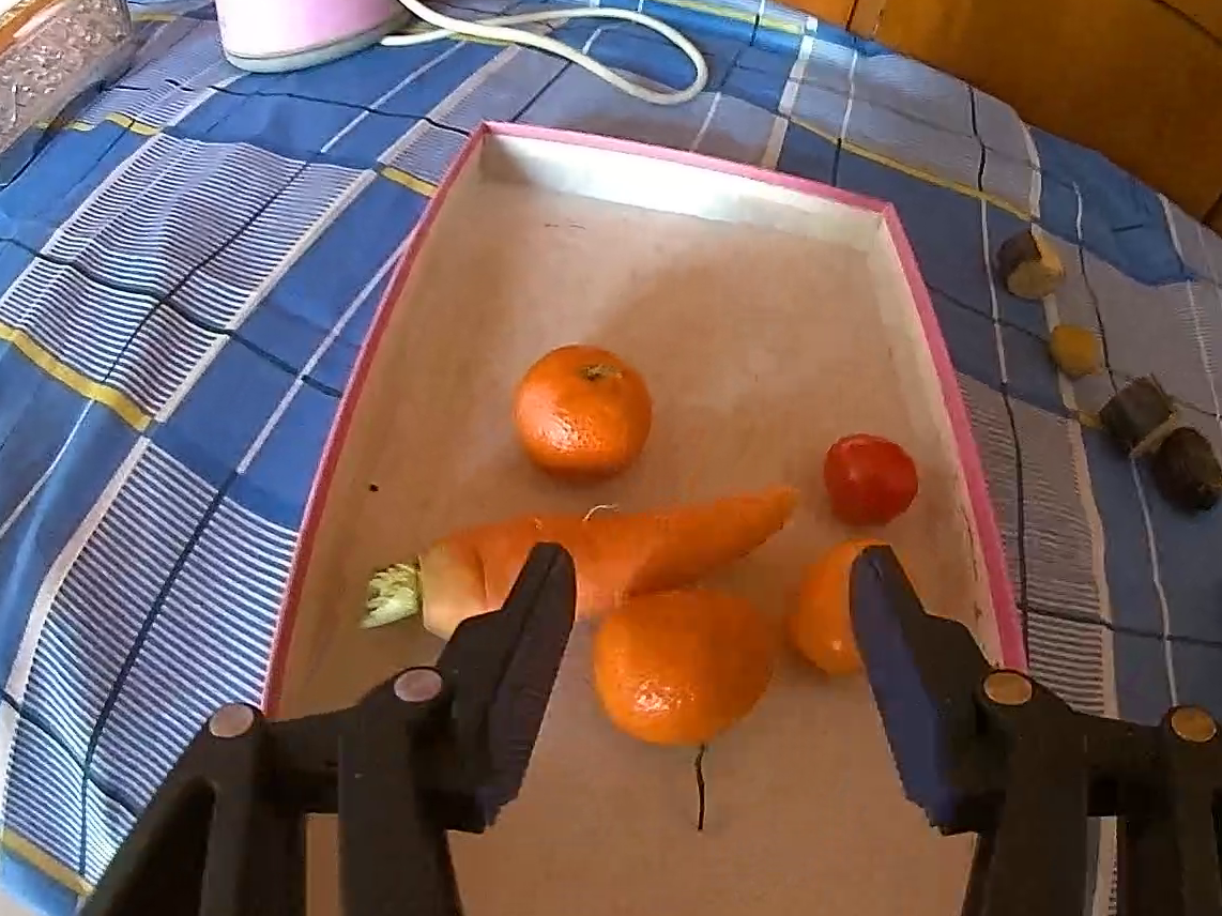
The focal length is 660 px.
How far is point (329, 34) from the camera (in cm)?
31.1
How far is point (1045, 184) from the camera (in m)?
0.39
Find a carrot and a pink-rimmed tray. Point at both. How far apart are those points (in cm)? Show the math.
Carrot: at (622, 554), depth ≈ 15.6 cm
Pink-rimmed tray: at (770, 313), depth ≈ 25.9 cm
Gap in the image plane ≈ 8.3 cm
Depth gap = 25.9 - 15.6 = 10.3 cm
Distance = √(gap in the image plane² + depth gap²) = √(8.3² + 10.3²) = 13.2 cm
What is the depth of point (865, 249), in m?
0.29
